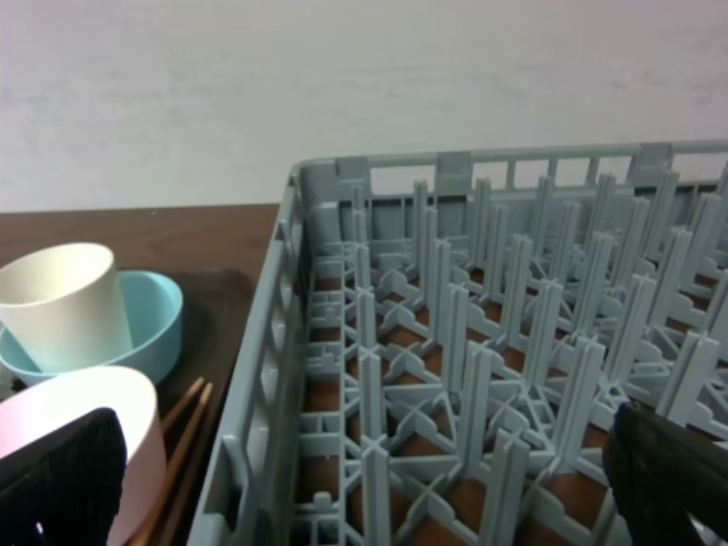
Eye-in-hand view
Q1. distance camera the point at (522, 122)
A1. 546 mm

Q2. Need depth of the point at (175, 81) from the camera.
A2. 533 mm

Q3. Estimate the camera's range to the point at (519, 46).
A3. 507 mm

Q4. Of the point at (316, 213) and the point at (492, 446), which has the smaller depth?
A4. The point at (492, 446)

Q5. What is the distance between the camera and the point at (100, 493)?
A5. 88 mm

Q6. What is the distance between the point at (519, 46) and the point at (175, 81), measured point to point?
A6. 369 mm

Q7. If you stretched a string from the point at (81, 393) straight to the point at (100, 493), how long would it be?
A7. 222 mm

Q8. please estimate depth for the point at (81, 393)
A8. 276 mm

